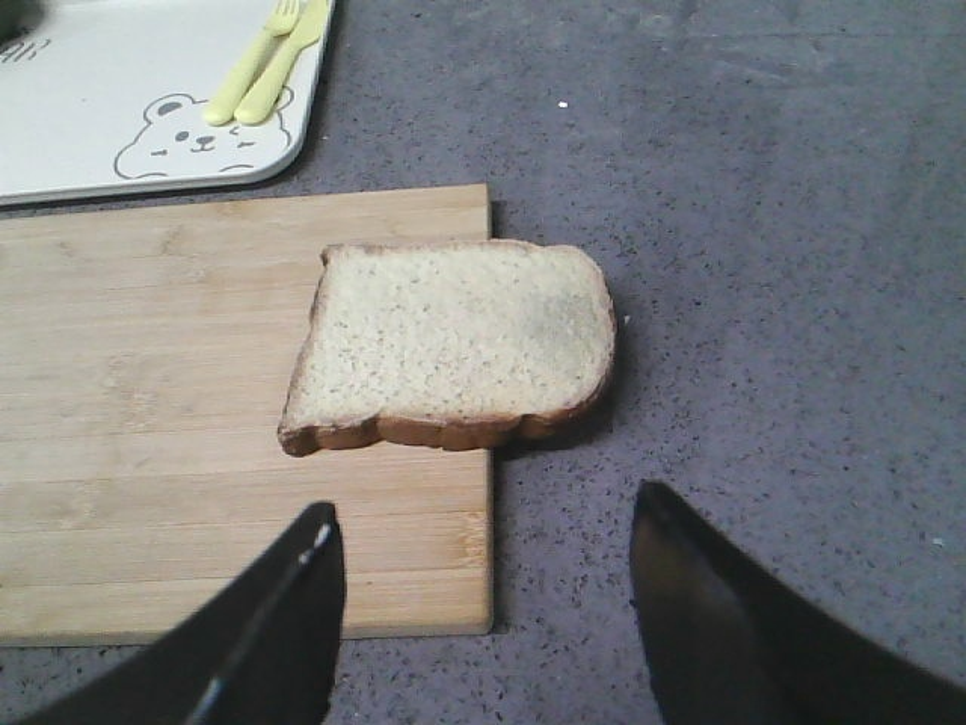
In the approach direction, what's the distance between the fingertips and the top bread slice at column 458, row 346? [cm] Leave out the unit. 20.2
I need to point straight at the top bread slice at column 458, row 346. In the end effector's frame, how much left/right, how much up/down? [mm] left: 13, down: 42
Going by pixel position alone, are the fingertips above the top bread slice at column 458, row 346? no
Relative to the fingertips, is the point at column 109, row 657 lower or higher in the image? lower
